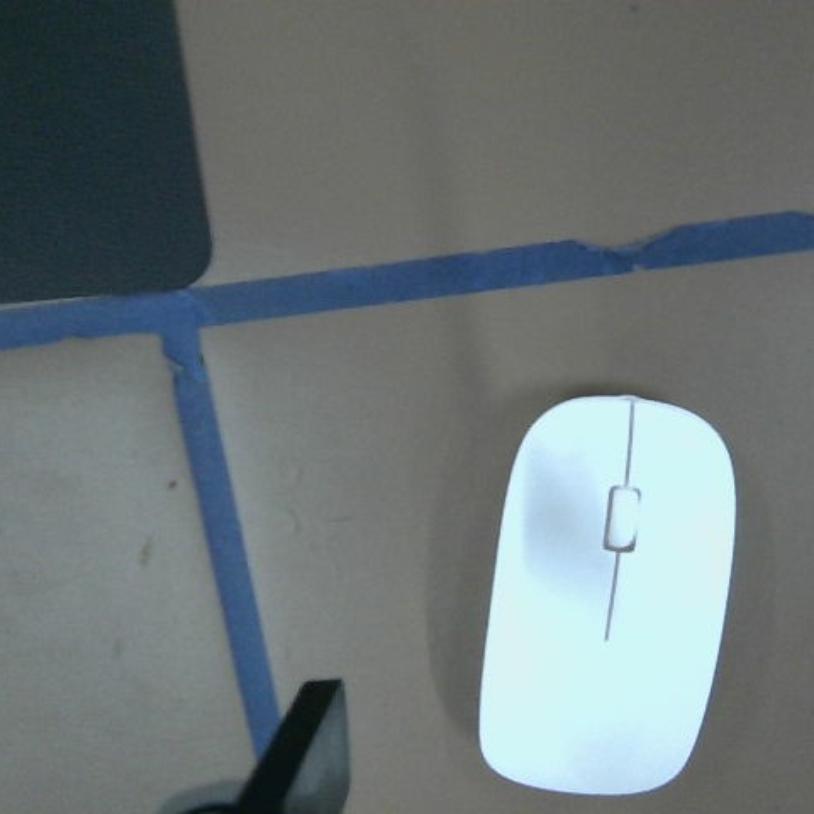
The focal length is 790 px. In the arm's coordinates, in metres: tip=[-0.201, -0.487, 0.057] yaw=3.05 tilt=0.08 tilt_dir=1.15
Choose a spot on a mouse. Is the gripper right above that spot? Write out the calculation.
Mouse: at (607, 592)
Going straight down, the gripper lands at: (573, 609)
Gap right in the image ≈ 0.009 m
Gap up in the image ≈ 0.004 m
Image right, in the arm's axes = (cos(yaw), sin(yaw)) = (cos(3.05), sin(3.05)) = (-0.996, 0.091)
Image up, in the arm's axes = (-sin(yaw), cos(yaw)) = (-0.091, -0.996)
Move = gap right × image right + gap up × image up = 0.009 × (-0.996, 0.091) + 0.004 × (-0.091, -0.996) = (-0.009, -0.003) m
Goal = tip + move = (-0.201, -0.487) + (-0.009, -0.003) = (-0.210, -0.490) m
Distance to move = √((-0.009)² + (-0.003)²) = 0.009 m
Lined up (within 0.02 m)? 0.009 < 0.02, so yes
